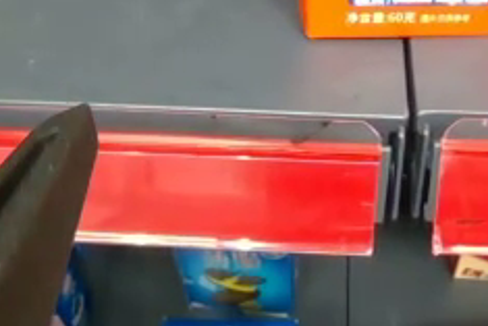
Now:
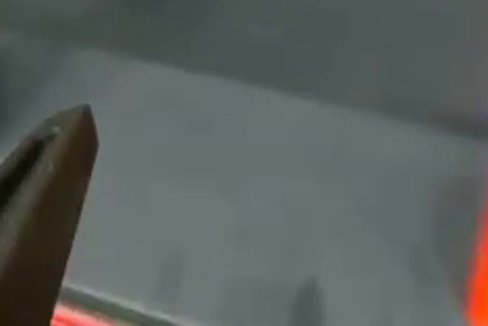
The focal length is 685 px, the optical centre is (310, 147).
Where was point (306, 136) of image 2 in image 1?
out of view
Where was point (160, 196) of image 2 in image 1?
out of view
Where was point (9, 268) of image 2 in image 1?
on the gripper
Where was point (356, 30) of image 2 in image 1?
out of view
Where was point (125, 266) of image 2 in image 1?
out of view
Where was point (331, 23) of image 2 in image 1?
out of view
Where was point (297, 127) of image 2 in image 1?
out of view
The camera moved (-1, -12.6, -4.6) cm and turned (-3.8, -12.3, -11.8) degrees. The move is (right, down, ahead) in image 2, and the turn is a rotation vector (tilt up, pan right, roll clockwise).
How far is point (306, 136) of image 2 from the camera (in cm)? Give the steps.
Same point in image 1: out of view, so can't triangulate
Depth by eye ≈ 35.4 cm
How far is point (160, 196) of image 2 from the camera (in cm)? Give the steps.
Same point in image 1: out of view, so can't triangulate
Depth by eye ≈ 33.5 cm
